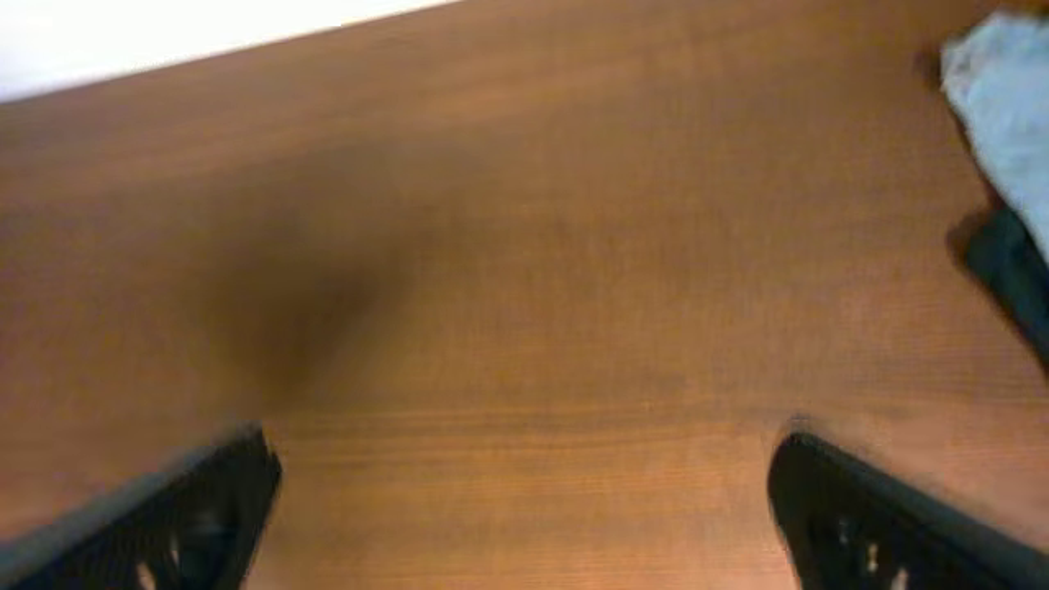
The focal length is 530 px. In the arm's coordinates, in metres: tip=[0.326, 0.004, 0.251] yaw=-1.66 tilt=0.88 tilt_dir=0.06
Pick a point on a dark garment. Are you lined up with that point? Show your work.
Dark garment: pixel (1003, 256)
Going straight down, the gripper lands at: (594, 528)
Offset right in the image ≈ 0.262 m
Offset up in the image ≈ 0.155 m
Image right, in the arm's axes = (cos(yaw), sin(yaw)) = (cos(-1.66), sin(-1.66)) = (-0.089, -0.996)
Image up, in the arm's axes = (-sin(yaw), cos(yaw)) = (0.996, -0.089)
Move = offset right × image right + offset up × image up = 0.262 × (-0.089, -0.996) + 0.155 × (0.996, -0.089) = (0.131, -0.275) m
Target = tip + move = (0.326, 0.004) + (0.131, -0.275) = (0.457, -0.271) m
Length of the move = √(0.131² + (-0.275)²) = 0.305 m
Lined up (within 0.02 m)? 0.305 ≥ 0.02, so no
